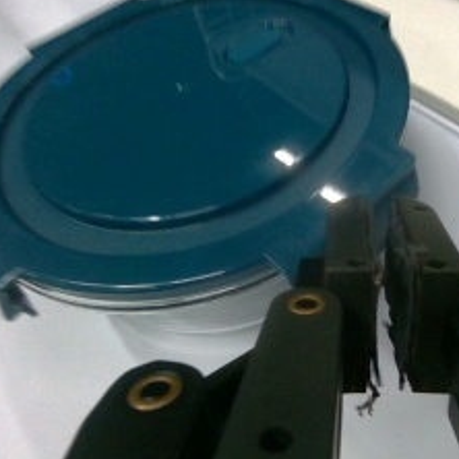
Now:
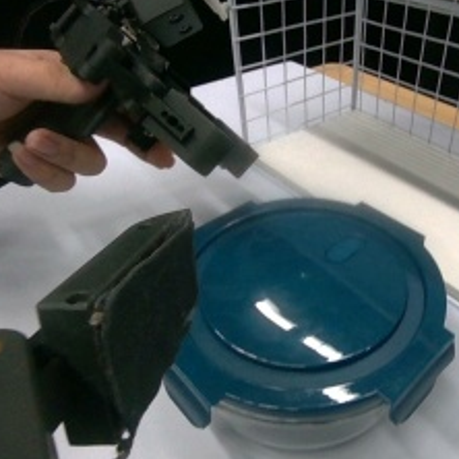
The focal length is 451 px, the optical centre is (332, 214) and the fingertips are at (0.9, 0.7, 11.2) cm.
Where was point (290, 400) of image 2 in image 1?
[127, 273]
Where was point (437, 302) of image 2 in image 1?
[393, 105]
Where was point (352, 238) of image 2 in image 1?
[270, 29]
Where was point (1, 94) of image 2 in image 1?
out of view
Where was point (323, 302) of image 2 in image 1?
[205, 121]
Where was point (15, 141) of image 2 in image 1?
out of view
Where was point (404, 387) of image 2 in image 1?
[312, 240]
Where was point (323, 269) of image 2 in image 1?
[215, 76]
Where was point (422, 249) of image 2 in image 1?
[381, 31]
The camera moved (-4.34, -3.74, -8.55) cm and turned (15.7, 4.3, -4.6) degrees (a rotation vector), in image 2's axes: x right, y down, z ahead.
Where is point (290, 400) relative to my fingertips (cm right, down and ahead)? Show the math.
Same point in image 1: (127, 273)
Lens distortion: small
With the camera's turn undone = (127, 273) rotated by (-15.7, -4.3, 4.6) degrees = (57, 391)
Shift in x = 57 - 290 = -233 px
Pixels from centre = 57 - 332 = -275 px
Depth = (focal length * move right - pixels from centre * move ahead) / shift = (451 * (-4.34) - (-275) * (-8.55)) / (-233) = (-1957.34 - 2351.25) / (-233) = -4308.59 / (-233) = 18.5 cm
Right of the camera = (x - centre x) * depth / focal length = (290 - 332) * 18.5 / 451 = -1.7 cm
Down from the camera = (y - centre y) * depth / focal length = (400 - 214) * 18.5 / 451 = 7.6 cm
Offset = (right, down, depth) - fingertips = (-1.7, 7.6, 18.5) - (0.9, 0.7, 11.2) = (-2.6, 6.9, 7.3) cm
Between the fingers? no
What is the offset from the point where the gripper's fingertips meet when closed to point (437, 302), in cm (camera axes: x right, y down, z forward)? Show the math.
Same point in image 1: (393, 105)
Lens distortion: small
With the camera's turn undone = (393, 105) rotated by (-15.7, -4.3, 4.6) degrees = (361, 235)
Shift in x = 361 - 437 = -76 px
Pixels from centre = 361 - 332 = 29 px
Depth = (focal length * move right - pixels from centre * move ahead) / shift = (451 * (-4.34) - 29 * (-8.55)) / (-76) = (-1957.34 - (-247.95)) / (-76) = -1709.39 / (-76) = 22.5 cm
Right of the camera = (x - centre x) * depth / focal length = (437 - 332) * 22.5 / 451 = 5.2 cm
Down from the camera = (y - centre y) * depth / focal length = (302 - 214) * 22.5 / 451 = 4.4 cm
Offset = (right, down, depth) - fingertips = (5.2, 4.4, 22.5) - (0.9, 0.7, 11.2) = (4.3, 3.7, 11.3) cm
Between the fingers? no
